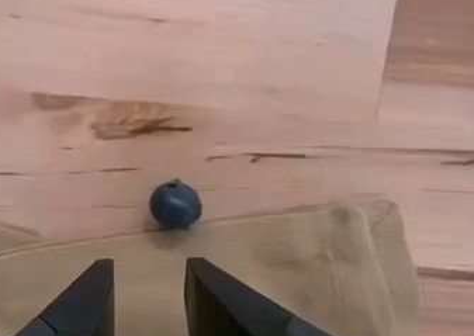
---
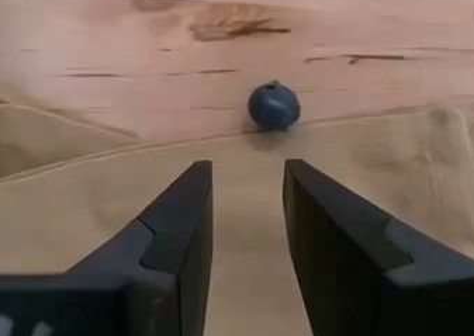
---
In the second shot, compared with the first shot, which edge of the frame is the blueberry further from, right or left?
Left

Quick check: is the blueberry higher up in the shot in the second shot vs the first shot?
Yes

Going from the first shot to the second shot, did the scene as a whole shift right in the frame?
Yes

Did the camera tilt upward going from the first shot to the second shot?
No

